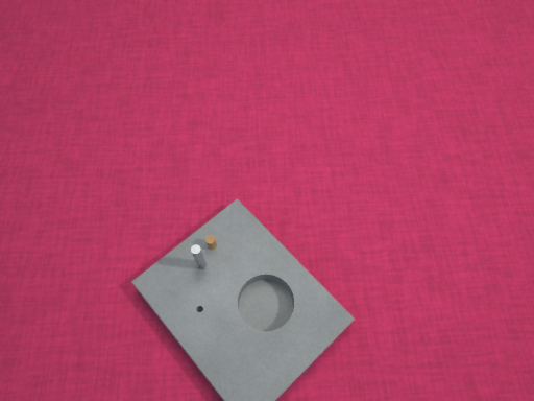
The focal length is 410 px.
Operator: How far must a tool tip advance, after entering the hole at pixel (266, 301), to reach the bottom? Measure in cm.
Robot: 1.2
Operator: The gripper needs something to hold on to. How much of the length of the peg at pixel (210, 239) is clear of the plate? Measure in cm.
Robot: 1.1
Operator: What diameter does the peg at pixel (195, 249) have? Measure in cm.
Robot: 0.6
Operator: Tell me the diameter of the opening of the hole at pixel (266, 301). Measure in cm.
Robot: 3.5
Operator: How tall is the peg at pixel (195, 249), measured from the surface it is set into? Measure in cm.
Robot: 3.0
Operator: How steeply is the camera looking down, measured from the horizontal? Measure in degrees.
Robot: 63
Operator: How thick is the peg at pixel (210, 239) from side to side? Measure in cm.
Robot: 0.6
